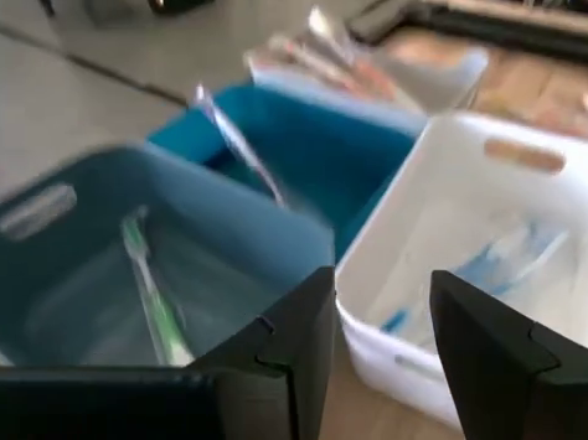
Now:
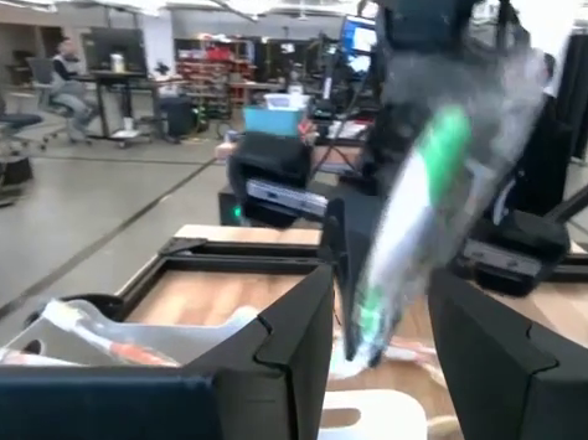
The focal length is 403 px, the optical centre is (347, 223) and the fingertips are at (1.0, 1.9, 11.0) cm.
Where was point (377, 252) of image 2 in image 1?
out of view
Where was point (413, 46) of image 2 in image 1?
out of view
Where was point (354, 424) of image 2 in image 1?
[557, 173]
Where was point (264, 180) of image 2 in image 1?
out of view
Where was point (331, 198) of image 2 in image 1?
out of view
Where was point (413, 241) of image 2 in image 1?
out of view
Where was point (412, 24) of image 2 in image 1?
out of view
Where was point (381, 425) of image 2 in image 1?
[586, 180]
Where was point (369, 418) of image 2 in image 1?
[573, 170]
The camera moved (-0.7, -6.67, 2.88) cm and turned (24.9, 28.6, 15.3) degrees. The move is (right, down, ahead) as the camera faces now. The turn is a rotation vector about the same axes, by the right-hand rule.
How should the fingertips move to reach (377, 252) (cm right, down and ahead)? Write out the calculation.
Match in image 1: out of view, so can't triangulate
Estimated depth: about 12.0 cm
Right of the camera = (x - centre x) * depth / focal length = (377 - 347) * 12.0 / 403 = 0.9 cm
Down from the camera = (y - centre y) * depth / focal length = (252 - 223) * 12.0 / 403 = 0.9 cm
From the fingertips = (right, down, depth) - fingertips = (0.9, 0.9, 12.0) - (1.0, 1.9, 11.0) = (-0.1, -1.0, 1.0) cm
Between the fingers? maybe
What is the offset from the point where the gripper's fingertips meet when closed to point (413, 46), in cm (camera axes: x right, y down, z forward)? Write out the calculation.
Match in image 1: out of view, so can't triangulate
Estimated depth: about 21.9 cm
Right of the camera = (x - centre x) * depth / focal length = (413 - 347) * 21.9 / 403 = 3.6 cm
Down from the camera = (y - centre y) * depth / focal length = (46 - 223) * 21.9 / 403 = -9.6 cm
From the fingertips = (right, down, depth) - fingertips = (3.6, -9.6, 21.9) - (1.0, 1.9, 11.0) = (2.6, -11.5, 10.9) cm
Between the fingers? no
